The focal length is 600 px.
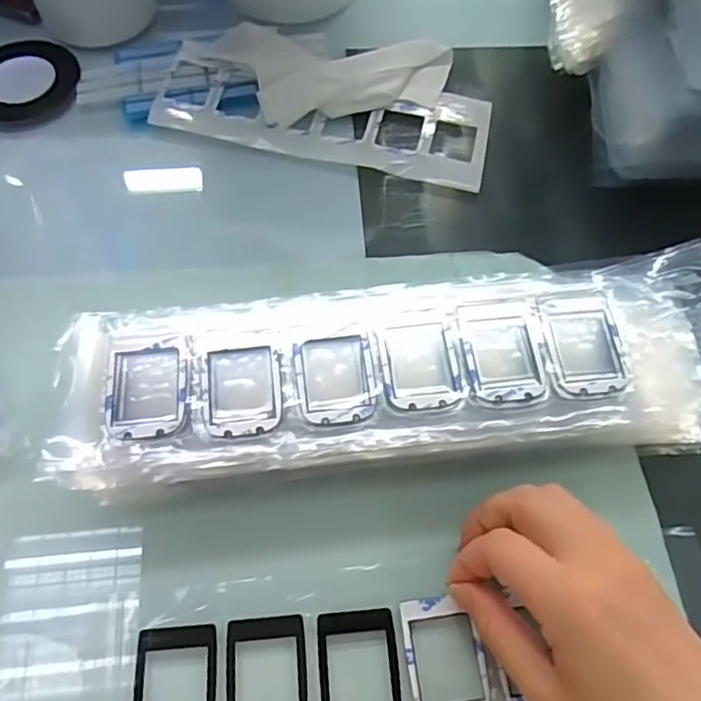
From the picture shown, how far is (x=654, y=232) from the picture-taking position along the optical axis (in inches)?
16.86

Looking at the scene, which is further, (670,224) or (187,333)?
(670,224)

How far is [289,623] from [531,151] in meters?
0.41

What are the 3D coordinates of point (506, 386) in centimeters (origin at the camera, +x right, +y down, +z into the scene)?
(7.3, 1.7, 28.0)

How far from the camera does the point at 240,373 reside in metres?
0.28

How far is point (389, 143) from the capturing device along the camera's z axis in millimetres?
420

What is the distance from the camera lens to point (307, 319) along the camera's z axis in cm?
29.4

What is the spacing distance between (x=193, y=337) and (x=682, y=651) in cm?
24.3

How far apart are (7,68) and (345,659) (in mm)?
465

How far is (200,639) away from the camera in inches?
10.85

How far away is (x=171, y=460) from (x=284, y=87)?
0.29 metres

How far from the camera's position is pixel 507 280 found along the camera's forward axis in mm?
305

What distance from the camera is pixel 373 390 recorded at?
27.9cm

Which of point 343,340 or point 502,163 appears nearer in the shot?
point 343,340

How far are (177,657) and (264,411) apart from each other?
119mm

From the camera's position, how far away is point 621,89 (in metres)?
0.38

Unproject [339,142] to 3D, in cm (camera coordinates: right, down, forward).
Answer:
(-0.8, -14.5, 42.0)

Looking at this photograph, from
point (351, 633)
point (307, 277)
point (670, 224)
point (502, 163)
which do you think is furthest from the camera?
point (502, 163)

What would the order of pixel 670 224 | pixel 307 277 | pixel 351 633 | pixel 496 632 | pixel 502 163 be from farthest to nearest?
pixel 502 163, pixel 670 224, pixel 307 277, pixel 351 633, pixel 496 632

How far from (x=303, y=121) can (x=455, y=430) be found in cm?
26.3

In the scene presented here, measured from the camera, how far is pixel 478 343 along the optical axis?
0.952 feet

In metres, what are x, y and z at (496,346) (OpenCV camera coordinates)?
(0.070, -0.002, 0.290)

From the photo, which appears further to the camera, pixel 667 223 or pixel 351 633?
pixel 667 223
